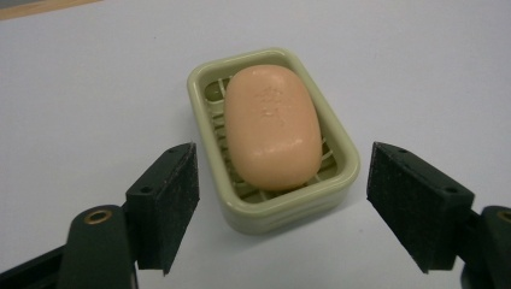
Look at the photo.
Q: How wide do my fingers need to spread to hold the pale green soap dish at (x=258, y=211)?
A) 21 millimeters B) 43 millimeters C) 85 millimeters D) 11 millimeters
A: C)
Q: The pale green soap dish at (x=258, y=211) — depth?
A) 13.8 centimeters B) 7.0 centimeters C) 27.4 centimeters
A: A)
